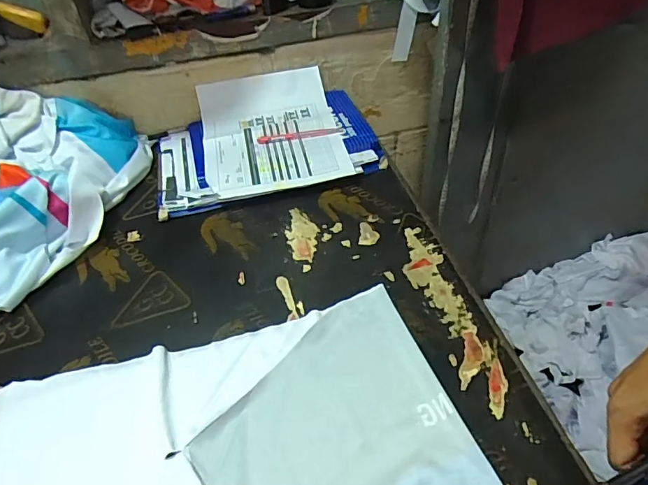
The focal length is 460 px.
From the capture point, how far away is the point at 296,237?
0.609m

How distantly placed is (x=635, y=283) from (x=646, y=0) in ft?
2.654

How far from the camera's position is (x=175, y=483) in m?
0.387

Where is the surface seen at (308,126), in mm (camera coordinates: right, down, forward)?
(-26, -192, 760)

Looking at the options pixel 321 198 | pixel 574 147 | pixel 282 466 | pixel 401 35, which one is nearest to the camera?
pixel 282 466

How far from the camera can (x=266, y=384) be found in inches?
17.64

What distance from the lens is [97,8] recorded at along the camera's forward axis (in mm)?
699

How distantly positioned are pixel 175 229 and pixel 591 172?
0.956m

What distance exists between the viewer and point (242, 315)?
1.703ft

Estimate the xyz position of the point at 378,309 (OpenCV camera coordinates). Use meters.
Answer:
(0.059, 0.073, 0.496)

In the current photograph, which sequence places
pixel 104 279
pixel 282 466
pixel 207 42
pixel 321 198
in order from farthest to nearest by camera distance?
pixel 207 42 > pixel 321 198 > pixel 104 279 > pixel 282 466

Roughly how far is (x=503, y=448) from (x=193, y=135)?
0.637m

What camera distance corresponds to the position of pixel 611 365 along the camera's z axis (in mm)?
1137

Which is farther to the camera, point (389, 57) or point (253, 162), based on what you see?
point (389, 57)

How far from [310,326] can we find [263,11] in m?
0.515

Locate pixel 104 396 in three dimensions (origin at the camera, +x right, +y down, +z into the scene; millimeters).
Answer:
(-220, 155, 455)

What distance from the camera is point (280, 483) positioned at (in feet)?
1.263

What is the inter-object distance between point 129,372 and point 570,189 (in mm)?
1038

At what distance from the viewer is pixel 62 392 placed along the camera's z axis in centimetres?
46.1

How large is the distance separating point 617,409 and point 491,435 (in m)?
0.102

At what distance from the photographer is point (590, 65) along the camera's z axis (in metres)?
0.857

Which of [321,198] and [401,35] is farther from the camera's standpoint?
[401,35]

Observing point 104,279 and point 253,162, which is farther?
point 253,162
